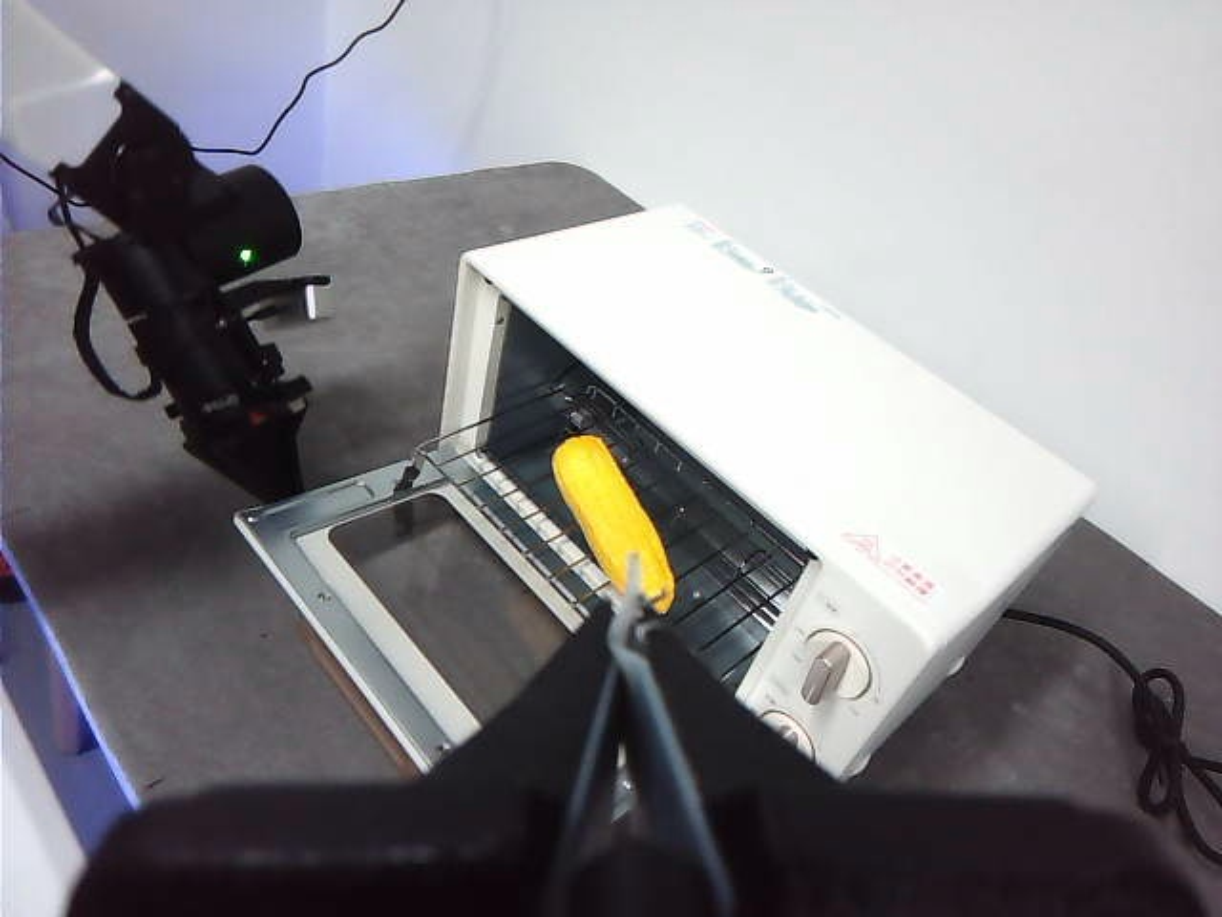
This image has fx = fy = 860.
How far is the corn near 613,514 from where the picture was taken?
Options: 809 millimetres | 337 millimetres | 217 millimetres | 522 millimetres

522 millimetres

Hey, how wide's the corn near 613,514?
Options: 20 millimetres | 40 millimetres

40 millimetres

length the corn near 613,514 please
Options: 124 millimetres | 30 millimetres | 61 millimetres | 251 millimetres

124 millimetres

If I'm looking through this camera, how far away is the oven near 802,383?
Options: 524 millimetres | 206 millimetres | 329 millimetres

524 millimetres

